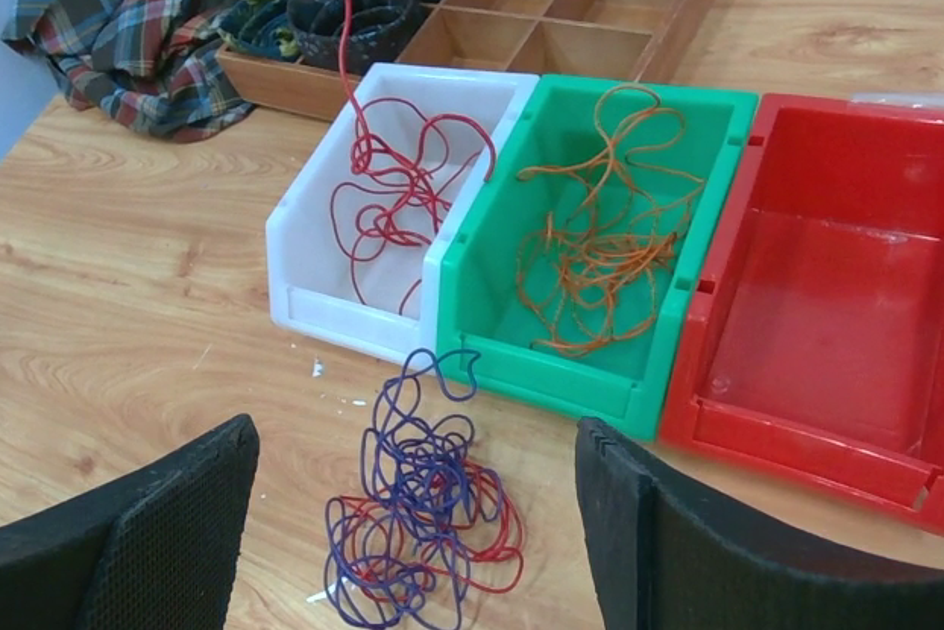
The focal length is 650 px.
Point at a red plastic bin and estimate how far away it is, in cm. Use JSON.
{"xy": [853, 384], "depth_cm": 32.2}
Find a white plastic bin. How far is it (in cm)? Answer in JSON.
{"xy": [317, 308], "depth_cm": 39.3}
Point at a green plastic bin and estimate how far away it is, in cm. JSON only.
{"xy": [607, 384], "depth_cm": 31.3}
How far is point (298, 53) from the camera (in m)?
0.51
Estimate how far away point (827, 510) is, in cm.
30.0
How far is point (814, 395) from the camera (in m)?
0.33
